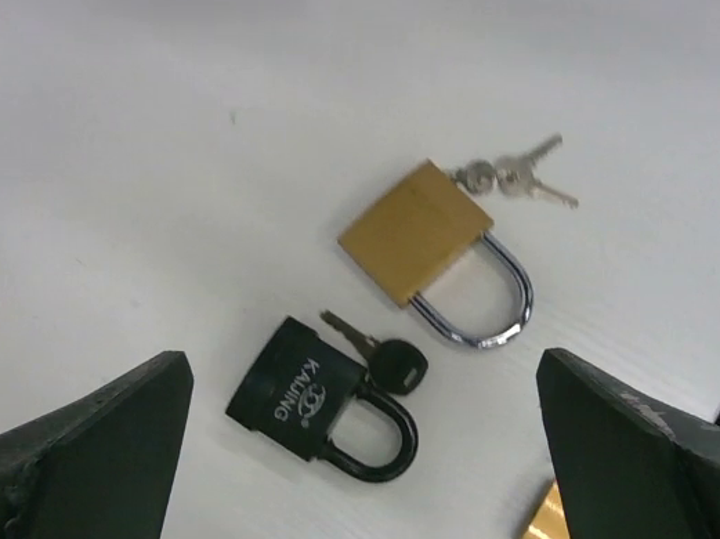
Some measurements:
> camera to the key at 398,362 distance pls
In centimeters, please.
About 30.0cm
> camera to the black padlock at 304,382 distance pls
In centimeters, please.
About 28.2cm
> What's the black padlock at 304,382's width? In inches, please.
About 2.0in
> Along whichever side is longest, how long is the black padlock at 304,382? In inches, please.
About 3.4in
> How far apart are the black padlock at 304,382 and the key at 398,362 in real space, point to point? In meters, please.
About 0.049m
